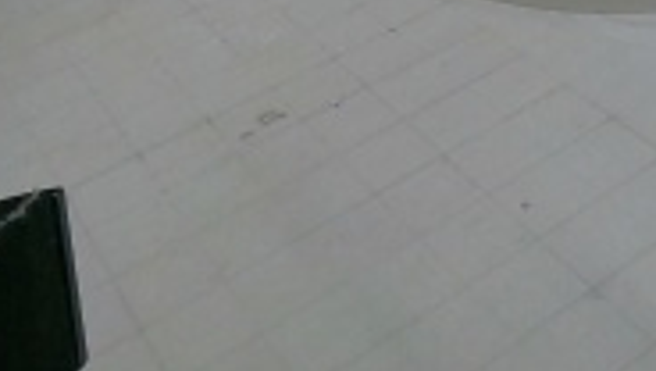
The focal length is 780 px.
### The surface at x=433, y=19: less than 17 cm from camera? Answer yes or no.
No

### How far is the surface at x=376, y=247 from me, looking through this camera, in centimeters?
The camera sees the surface at x=376, y=247 at a depth of 19.9 cm.

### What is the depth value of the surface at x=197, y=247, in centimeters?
The z-distance from the camera to the surface at x=197, y=247 is 20.7 cm.

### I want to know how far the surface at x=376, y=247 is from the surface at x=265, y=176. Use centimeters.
From the surface at x=376, y=247 to the surface at x=265, y=176 it is 4.2 cm.

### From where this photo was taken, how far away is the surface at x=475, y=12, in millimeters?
In this image, the depth of the surface at x=475, y=12 is roughly 264 mm.

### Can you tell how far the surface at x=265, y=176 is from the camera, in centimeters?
The distance from the camera to the surface at x=265, y=176 is 22.2 cm.

